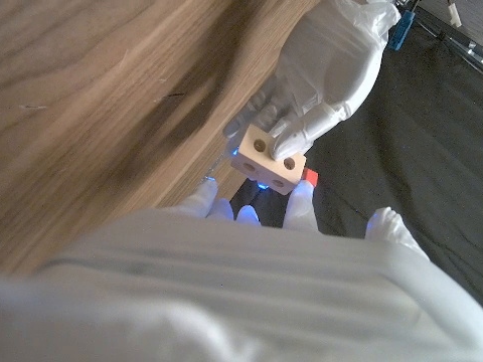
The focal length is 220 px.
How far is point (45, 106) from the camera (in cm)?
14.0
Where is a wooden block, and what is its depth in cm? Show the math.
Location: (277, 174)
Edge pixels: (240, 145), (300, 180)
Span in the image = √((300 − 240)² + (180 − 145)²) = 69 px
True span ≈ 6.0 cm
Depth = focal length × true span ÷ span in the image = 220 × 6.0 ÷ 69 = 19.1 cm
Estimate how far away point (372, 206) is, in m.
0.717
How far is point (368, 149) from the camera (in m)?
0.764
